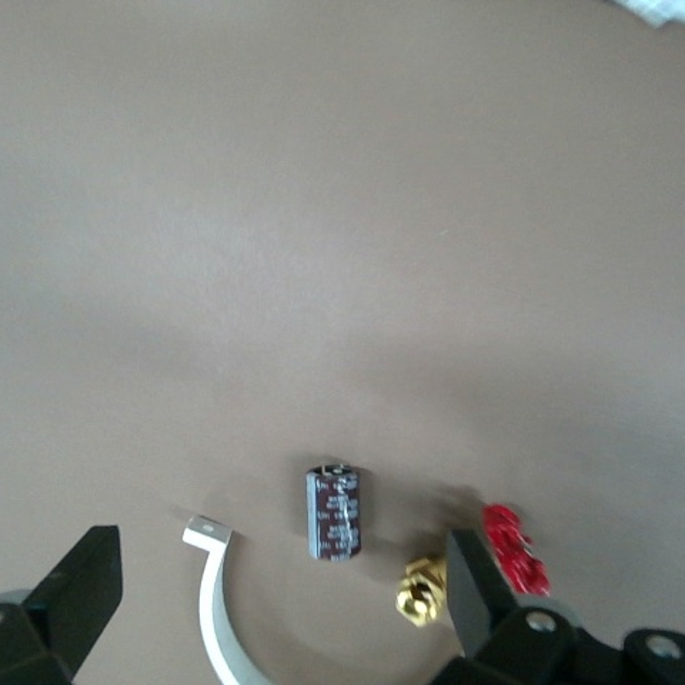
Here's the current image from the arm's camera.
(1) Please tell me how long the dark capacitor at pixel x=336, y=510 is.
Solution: The true length of the dark capacitor at pixel x=336, y=510, not its pixel size, is 5.1 cm.
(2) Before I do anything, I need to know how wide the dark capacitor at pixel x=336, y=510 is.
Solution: Width-wise, the dark capacitor at pixel x=336, y=510 comes in at 2.9 cm.
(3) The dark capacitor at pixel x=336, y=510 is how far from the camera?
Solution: The dark capacitor at pixel x=336, y=510 is at a depth of 30.0 cm.
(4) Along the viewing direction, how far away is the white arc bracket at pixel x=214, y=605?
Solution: The camera is separated from the white arc bracket at pixel x=214, y=605 by 32.2 cm.
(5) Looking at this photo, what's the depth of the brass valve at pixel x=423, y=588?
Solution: In this image, the depth of the brass valve at pixel x=423, y=588 is roughly 29.7 cm.
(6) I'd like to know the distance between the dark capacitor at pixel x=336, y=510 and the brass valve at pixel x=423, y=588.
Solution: In the real scene, the dark capacitor at pixel x=336, y=510 and the brass valve at pixel x=423, y=588 are separated by 6.3 cm, point to point.
